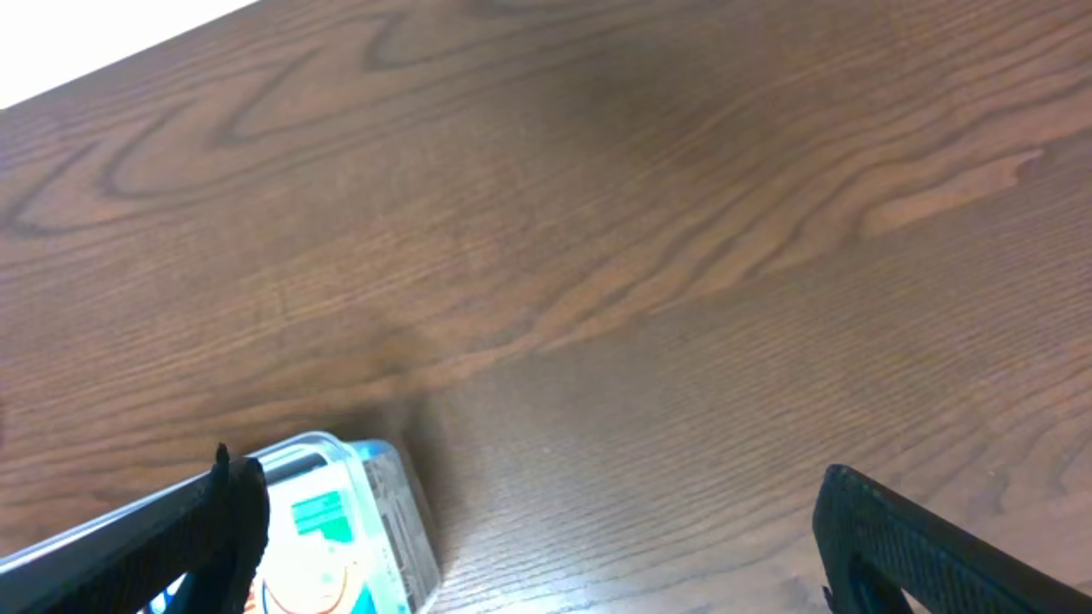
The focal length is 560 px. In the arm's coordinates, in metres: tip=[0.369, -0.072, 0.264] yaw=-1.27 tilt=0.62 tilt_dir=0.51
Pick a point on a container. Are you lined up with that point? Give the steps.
Container: pixel (350, 560)
Going straight down, the gripper lands at: (605, 432)
Error right in the image ≈ -0.148 m
Error up in the image ≈ -0.073 m
Image right, in the arm's axes = (cos(yaw), sin(yaw)) = (cos(-1.27), sin(-1.27)) = (0.296, -0.955)
Image up, in the arm's axes = (-sin(yaw), cos(yaw)) = (0.955, 0.296)
Move = error right × image right + error up × image up = -0.148 × (0.296, -0.955) + (-0.073) × (0.955, 0.296) = (-0.114, 0.120) m
New position = tip + move = (0.369, -0.072) + (-0.114, 0.120) = (0.255, 0.048) m
Length of the move = √((-0.114)² + 0.120²) = 0.166 m
Lined up (within 0.02 m)? 0.166 ≥ 0.02, so no
